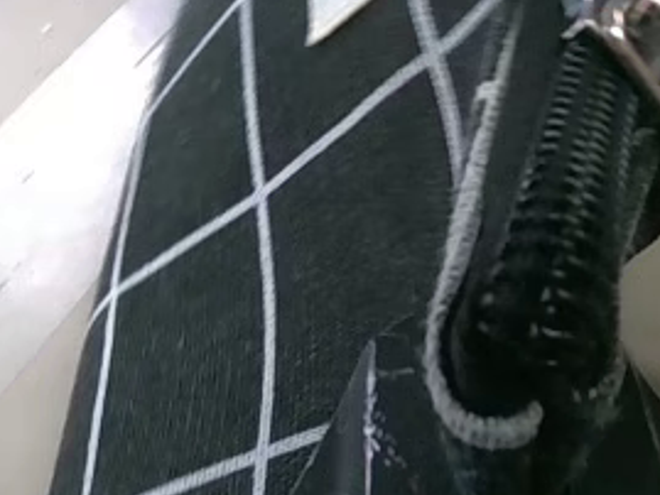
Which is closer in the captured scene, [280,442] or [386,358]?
[386,358]

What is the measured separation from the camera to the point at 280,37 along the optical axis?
157 mm

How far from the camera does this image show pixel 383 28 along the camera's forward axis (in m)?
0.131

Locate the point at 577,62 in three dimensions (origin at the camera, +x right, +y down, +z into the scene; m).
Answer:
(0.018, -0.014, 0.071)

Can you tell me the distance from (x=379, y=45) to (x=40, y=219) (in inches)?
4.03

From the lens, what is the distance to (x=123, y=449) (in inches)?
5.87

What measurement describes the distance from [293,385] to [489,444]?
0.202 feet

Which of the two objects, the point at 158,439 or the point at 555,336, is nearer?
the point at 555,336

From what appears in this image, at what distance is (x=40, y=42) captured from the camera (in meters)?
0.251

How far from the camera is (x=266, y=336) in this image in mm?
129

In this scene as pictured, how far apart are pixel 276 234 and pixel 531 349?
0.080 meters

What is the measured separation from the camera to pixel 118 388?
0.158m

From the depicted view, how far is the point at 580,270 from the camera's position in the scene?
60 millimetres

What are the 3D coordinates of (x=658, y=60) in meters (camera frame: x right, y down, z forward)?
(0.024, -0.014, 0.070)

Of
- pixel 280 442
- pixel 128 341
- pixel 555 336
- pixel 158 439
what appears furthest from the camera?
pixel 128 341

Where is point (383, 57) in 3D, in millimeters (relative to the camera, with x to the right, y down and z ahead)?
(7, -25, 128)

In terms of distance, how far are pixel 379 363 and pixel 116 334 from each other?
0.099 meters

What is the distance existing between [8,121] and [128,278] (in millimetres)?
78

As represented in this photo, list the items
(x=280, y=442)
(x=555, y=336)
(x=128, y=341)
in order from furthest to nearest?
(x=128, y=341) > (x=280, y=442) > (x=555, y=336)

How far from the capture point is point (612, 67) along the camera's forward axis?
71 mm

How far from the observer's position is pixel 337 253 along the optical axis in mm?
122

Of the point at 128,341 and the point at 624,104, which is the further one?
the point at 128,341
